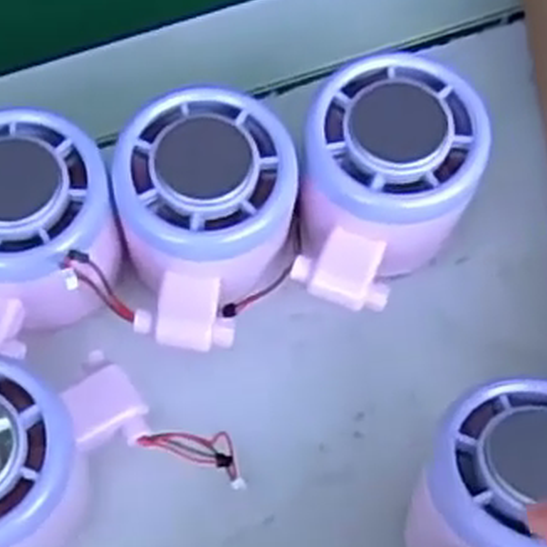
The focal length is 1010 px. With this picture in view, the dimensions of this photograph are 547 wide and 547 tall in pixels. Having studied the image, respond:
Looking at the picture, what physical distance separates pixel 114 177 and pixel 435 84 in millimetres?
102

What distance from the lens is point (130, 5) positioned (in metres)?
0.66

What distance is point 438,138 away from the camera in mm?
308

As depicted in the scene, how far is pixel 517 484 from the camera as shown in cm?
26.1

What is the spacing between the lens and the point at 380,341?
1.115 feet

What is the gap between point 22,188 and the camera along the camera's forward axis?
30.4 centimetres

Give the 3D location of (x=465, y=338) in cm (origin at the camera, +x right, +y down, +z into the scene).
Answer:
(6.4, 2.2, 33.9)

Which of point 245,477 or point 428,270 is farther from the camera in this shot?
point 428,270

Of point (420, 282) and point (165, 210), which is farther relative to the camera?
point (420, 282)

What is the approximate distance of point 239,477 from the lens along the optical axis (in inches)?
12.46

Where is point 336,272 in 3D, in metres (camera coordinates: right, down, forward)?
(0.019, 0.000, 0.313)

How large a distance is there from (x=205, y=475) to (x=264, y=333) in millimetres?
54

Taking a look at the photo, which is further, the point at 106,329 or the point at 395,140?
the point at 106,329

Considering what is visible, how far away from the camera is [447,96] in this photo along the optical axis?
1.032 ft

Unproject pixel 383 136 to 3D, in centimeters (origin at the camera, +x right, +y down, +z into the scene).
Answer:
(3.3, -4.1, 30.9)

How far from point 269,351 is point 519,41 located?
0.15 meters

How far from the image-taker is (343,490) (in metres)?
0.31

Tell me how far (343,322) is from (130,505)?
0.09 metres

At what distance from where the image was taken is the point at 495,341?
0.34 metres

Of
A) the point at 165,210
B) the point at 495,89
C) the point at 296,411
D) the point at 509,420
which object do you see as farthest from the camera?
the point at 495,89

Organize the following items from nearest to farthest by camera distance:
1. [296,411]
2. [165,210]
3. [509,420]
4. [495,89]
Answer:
[509,420] → [165,210] → [296,411] → [495,89]

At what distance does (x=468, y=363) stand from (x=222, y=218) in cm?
9.8

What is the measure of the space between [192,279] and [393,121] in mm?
78
